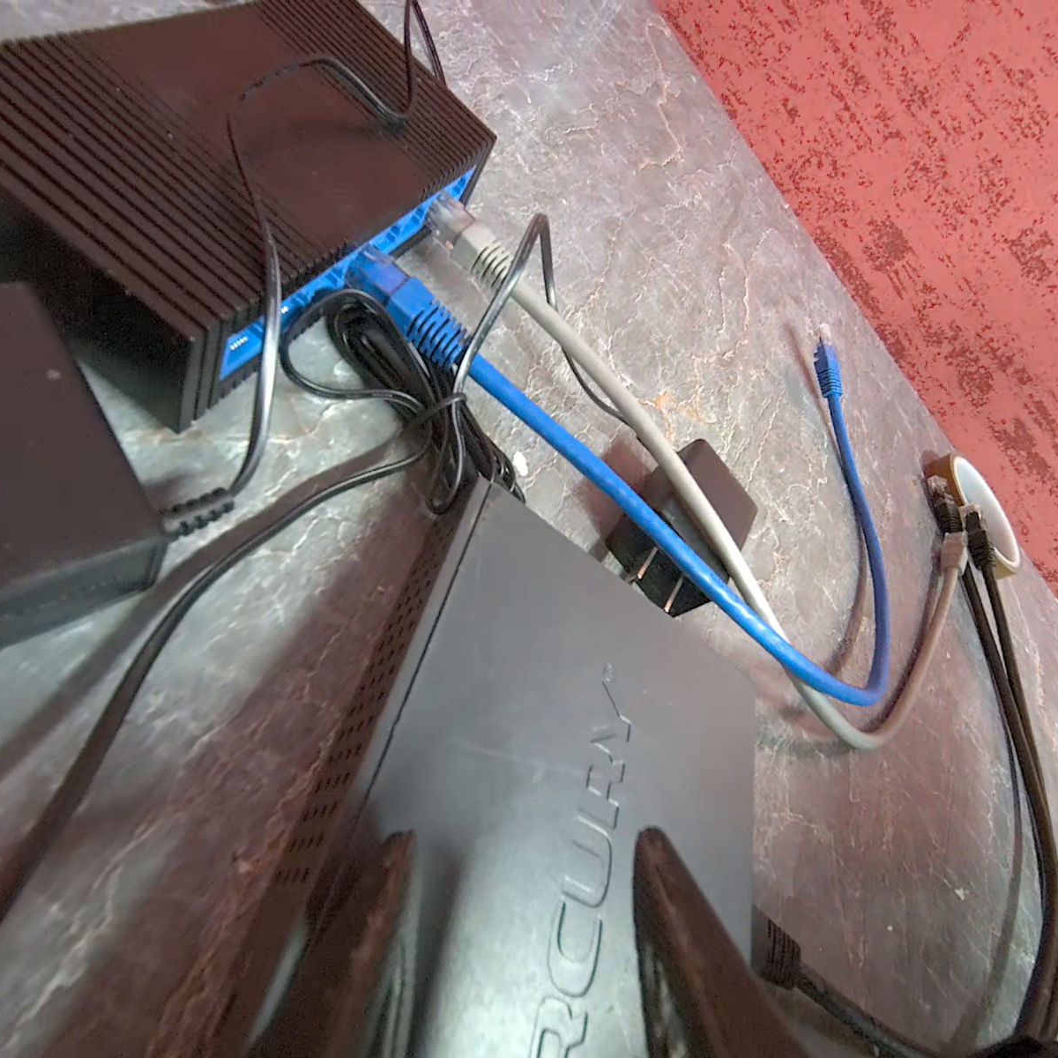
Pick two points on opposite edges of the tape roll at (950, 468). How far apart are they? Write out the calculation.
Physical size ≈ 9.6 cm
Edge pixels: (944, 456), (1018, 569)
Size in the image = √((1018 − 944)² + (569 − 456)²) = 135 px
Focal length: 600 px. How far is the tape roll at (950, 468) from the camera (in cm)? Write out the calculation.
Distance from the camera = focal length × physical size ÷ size in the image = 600 × 9.6 ÷ 135 = 42.7 cm
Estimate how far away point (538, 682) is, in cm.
13.1
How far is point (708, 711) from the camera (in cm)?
16.0
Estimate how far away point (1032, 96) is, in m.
0.446
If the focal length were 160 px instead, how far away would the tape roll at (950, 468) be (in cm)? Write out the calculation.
Distance from the camera = focal length × physical size ÷ size in the image = 160 × 9.6 ÷ 135 = 11.4 cm
